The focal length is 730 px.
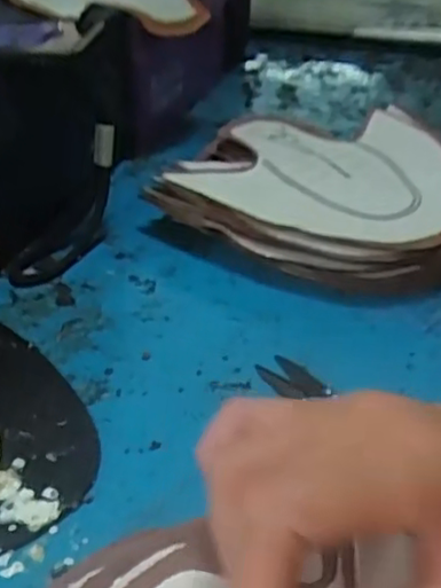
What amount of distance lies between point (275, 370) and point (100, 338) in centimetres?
10.2

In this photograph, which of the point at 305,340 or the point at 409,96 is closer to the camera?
the point at 305,340

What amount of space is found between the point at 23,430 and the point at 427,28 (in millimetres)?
761

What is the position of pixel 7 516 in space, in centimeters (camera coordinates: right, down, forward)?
(-9.2, 9.6, 30.0)

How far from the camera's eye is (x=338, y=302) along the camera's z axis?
45.4 cm

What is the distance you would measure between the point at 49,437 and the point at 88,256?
0.175 m

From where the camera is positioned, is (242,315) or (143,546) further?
(242,315)

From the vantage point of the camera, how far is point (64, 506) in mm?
307

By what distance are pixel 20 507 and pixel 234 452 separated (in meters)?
0.132

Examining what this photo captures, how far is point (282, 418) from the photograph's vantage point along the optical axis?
0.228m

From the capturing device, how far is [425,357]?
1.352 feet

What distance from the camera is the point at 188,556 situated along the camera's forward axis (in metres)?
0.246

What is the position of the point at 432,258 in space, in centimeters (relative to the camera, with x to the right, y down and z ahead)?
(12.8, -2.0, 46.3)

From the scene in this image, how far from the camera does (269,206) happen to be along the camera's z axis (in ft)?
1.543

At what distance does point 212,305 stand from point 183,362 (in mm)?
64

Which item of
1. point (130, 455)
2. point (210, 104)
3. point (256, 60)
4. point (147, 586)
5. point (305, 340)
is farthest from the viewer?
point (256, 60)

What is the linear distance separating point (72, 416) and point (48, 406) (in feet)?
0.049

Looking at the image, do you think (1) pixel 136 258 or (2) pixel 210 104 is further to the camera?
(2) pixel 210 104

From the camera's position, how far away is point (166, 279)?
469 millimetres

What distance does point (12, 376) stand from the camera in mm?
381

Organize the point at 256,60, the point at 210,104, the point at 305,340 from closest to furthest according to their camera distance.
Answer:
the point at 305,340, the point at 210,104, the point at 256,60

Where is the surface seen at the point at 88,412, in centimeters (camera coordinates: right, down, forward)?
(-6.7, 6.0, 36.3)

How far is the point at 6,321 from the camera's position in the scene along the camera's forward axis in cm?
42.5
